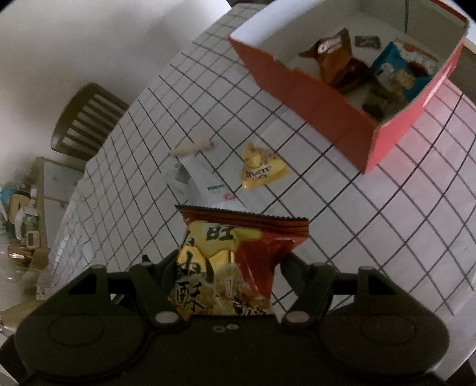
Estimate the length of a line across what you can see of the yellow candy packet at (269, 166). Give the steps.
Real size ≈ 5.4 cm
Edges: (243, 165), (288, 168)
Size in pixels = sqrt((288 - 243)^2 + (168 - 165)^2) = 45 px
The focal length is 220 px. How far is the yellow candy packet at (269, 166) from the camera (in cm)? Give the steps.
Depth = focal length * real size / size in pixels = 220 * 5.4 / 45 = 26.4 cm
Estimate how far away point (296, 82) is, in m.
0.183
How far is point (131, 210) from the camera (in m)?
0.381
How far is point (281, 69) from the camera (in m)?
0.183
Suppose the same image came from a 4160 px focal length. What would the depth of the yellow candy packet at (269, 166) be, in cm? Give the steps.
Depth = focal length * real size / size in pixels = 4160 * 5.4 / 45 = 499.2 cm
